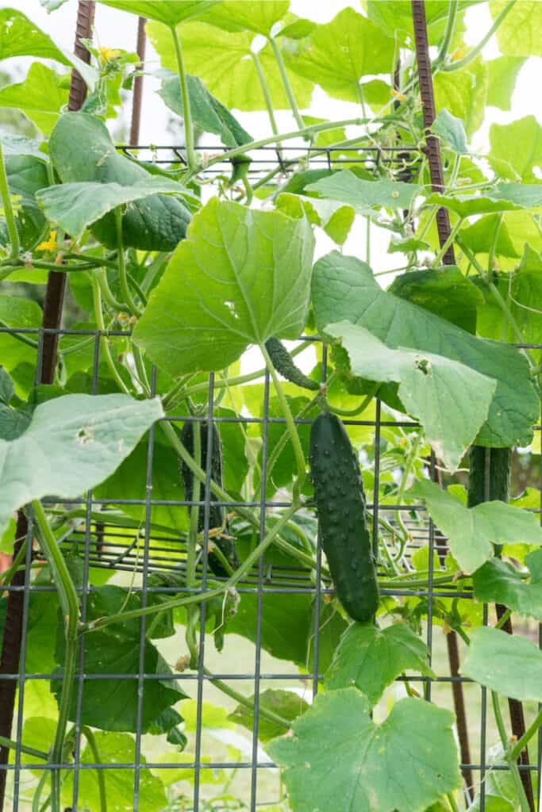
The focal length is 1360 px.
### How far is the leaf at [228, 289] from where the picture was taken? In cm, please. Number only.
111.4

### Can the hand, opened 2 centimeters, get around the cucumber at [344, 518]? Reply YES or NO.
NO.

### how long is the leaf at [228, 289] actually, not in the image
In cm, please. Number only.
16.9

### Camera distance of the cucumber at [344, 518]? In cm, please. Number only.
114.8

